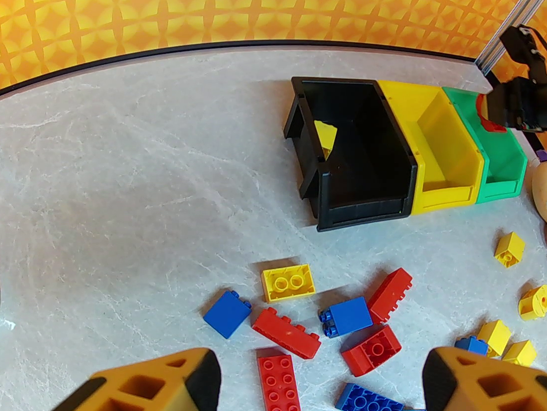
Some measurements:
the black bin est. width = 5.1 inches
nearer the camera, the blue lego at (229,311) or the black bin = the blue lego
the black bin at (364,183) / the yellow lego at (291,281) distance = 6.5 inches
